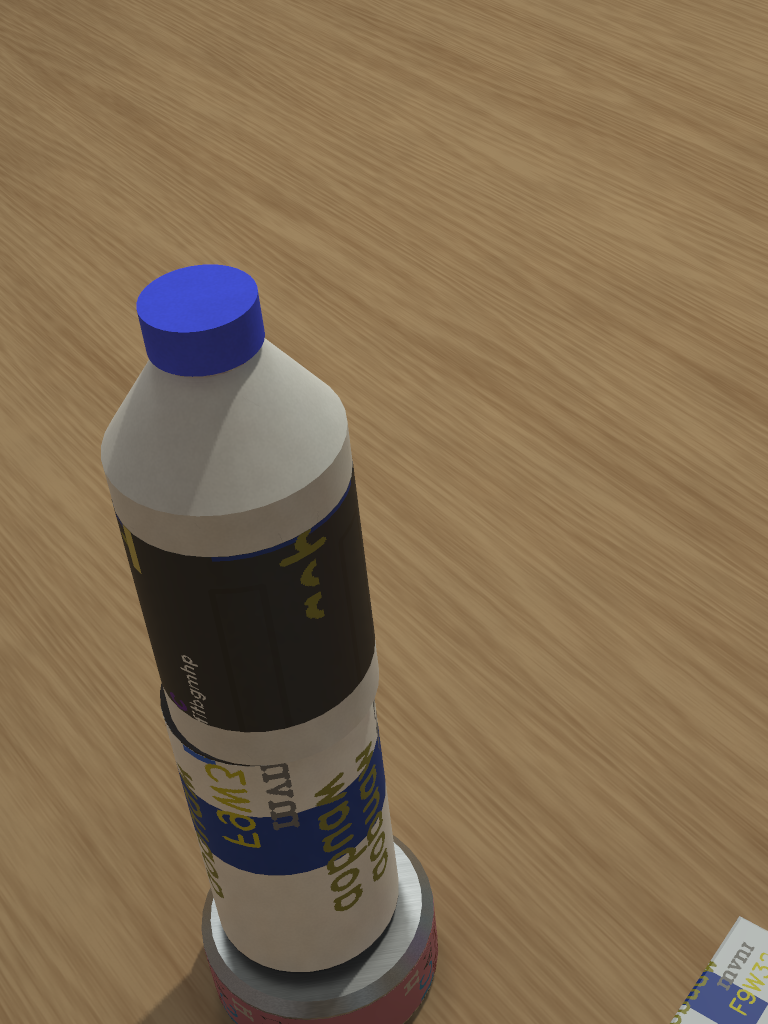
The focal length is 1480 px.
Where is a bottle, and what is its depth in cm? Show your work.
Position in the image: (241, 527)
Opposite edges: (124, 544), (355, 483)
Apparent span = √((355 − 124)² + (544 − 483)²) = 239 px
Actual span ≈ 6.3 cm
Distance = focal length × actual span / apparent span = 1480 × 6.3 / 239 = 39.0 cm
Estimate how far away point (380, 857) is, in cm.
49.7
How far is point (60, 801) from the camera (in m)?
0.626
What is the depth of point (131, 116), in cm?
110.9
